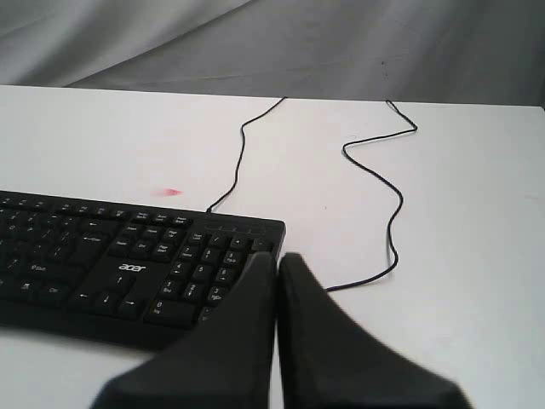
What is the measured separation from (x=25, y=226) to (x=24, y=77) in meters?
1.153

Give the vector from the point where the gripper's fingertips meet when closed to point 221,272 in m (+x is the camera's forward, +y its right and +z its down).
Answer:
(0.202, -0.040, 0.032)

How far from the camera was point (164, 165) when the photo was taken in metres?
0.514

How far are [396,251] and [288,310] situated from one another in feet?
1.033

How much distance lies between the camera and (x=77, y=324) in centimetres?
29.8

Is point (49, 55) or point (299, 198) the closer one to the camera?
point (299, 198)

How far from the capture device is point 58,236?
0.364 metres

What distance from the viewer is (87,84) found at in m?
1.316

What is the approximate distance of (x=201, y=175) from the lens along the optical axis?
0.494m

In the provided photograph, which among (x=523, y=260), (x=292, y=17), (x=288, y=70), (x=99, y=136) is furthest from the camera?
(x=288, y=70)

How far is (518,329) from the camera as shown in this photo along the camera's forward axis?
0.311m

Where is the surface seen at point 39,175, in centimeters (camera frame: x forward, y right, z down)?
(50.1, -27.5, -1.3)

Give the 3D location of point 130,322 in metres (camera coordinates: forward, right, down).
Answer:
(0.292, -0.098, 0.094)

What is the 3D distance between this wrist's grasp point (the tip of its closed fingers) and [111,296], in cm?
22.7

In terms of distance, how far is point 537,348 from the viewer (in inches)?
11.69

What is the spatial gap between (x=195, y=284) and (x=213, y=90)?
1034mm

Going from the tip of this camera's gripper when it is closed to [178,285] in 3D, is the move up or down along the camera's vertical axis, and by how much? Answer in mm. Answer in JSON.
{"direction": "down", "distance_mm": 40}

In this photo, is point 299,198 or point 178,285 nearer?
point 178,285

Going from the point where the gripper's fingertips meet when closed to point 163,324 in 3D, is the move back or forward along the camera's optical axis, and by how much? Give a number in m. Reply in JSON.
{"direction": "forward", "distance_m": 0.169}

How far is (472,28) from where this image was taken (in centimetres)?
108.4

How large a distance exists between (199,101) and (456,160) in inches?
15.66

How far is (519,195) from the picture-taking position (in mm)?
447

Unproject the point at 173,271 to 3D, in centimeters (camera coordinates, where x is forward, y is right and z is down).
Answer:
(32.5, -7.6, 6.5)

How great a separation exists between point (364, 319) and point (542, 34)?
3.538 feet

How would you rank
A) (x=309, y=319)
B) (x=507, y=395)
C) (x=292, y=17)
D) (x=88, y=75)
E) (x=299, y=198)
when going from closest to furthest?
1. (x=309, y=319)
2. (x=507, y=395)
3. (x=299, y=198)
4. (x=292, y=17)
5. (x=88, y=75)

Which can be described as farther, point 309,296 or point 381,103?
point 381,103

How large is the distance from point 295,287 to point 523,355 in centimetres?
27.6
